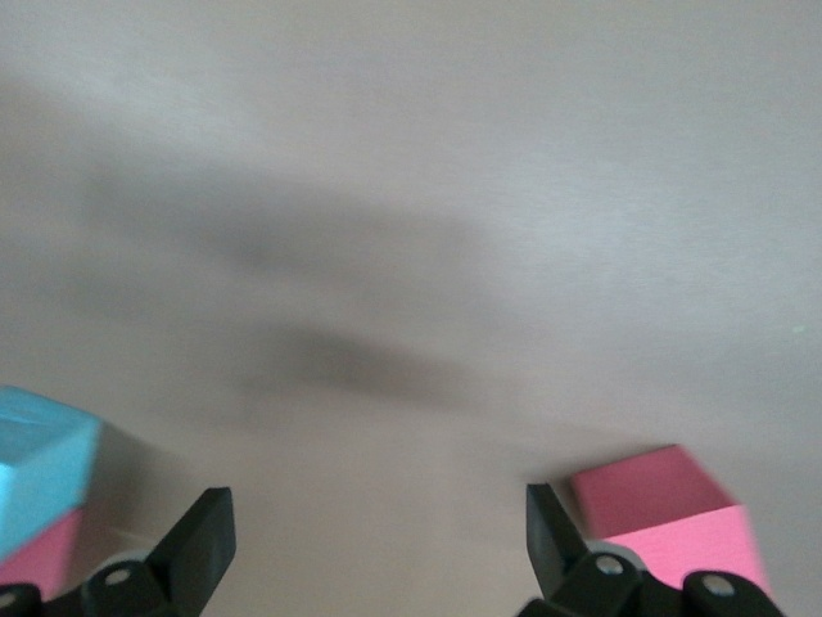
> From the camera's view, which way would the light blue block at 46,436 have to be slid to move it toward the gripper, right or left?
Right.
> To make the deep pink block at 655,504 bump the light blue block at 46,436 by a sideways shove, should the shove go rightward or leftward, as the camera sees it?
Leftward.
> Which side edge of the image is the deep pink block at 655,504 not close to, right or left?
Left.
